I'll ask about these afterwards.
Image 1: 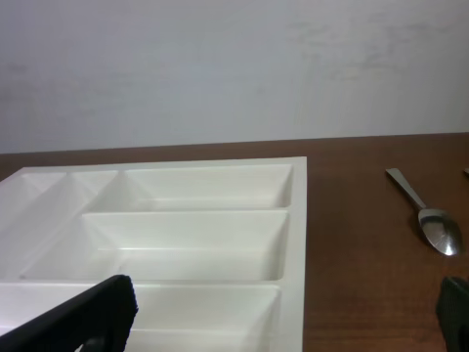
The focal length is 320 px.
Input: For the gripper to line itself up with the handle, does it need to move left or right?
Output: right
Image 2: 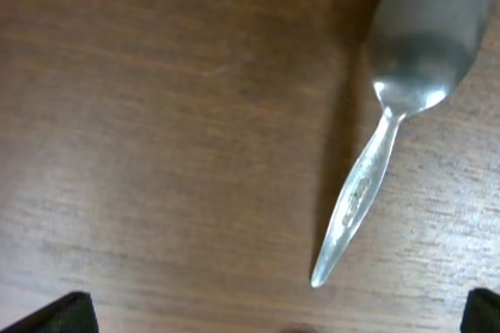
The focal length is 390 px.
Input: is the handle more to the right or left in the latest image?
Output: right
